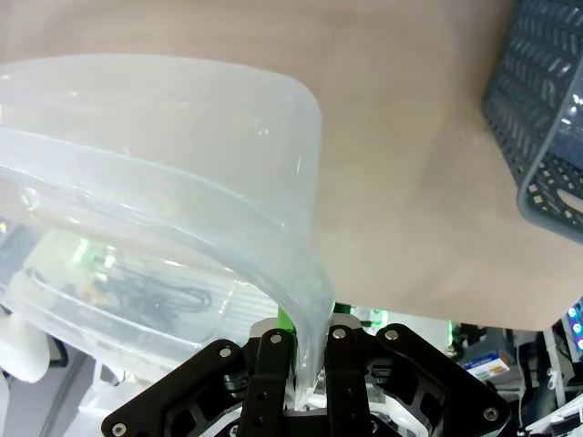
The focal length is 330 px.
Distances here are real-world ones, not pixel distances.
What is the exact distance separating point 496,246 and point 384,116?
0.688 ft

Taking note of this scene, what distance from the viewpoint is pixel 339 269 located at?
407mm

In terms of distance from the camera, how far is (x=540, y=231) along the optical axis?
0.307m

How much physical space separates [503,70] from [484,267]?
0.808 feet

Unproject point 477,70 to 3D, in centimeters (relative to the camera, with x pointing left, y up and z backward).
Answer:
(-15.2, 12.7, -22.0)

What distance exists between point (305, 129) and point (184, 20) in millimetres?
146

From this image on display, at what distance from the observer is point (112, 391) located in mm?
871

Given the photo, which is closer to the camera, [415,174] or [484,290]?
[415,174]

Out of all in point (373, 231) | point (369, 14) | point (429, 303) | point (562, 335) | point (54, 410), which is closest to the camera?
point (369, 14)

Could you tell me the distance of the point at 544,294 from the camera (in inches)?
14.66

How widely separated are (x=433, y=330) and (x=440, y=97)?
0.447 m

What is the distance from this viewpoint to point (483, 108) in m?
0.236

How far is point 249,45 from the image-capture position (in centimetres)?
24.6

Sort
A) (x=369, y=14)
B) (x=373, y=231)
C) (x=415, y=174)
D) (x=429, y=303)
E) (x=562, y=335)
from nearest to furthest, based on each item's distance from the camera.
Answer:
(x=369, y=14) < (x=415, y=174) < (x=373, y=231) < (x=429, y=303) < (x=562, y=335)

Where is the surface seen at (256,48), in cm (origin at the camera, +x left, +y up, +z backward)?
(3.0, 14.7, -24.7)

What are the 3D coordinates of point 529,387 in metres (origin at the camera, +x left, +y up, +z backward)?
(-1.724, -1.176, -1.743)

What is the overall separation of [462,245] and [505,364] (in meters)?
1.455

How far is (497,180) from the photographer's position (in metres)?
0.282

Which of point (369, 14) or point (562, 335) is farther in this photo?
point (562, 335)

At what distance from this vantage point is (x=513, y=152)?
17.6 centimetres

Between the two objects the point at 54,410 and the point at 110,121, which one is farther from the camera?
the point at 54,410

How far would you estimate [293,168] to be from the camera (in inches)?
11.41

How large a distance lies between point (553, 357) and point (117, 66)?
186.6 centimetres
